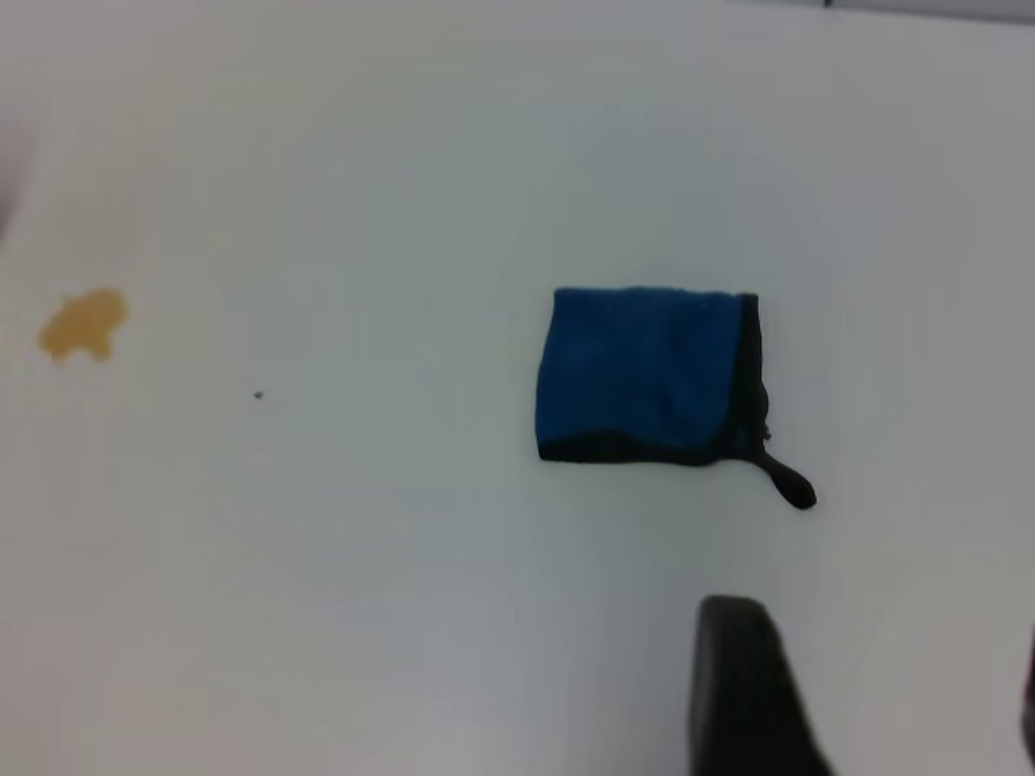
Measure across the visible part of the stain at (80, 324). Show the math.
Actual span ~ 4.2 cm
Opposite edges: (47, 324), (120, 324)
Apparent span = 120 - 47 = 73 px
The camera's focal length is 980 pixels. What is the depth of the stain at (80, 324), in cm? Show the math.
Depth = focal length * actual span / apparent span = 980 * 4.2 / 73 = 56.4 cm
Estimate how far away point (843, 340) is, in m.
0.57
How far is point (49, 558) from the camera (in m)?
0.51
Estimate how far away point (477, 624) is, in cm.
49.7
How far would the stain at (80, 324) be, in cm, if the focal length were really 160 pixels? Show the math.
Depth = focal length * actual span / apparent span = 160 * 4.2 / 73 = 9.2 cm
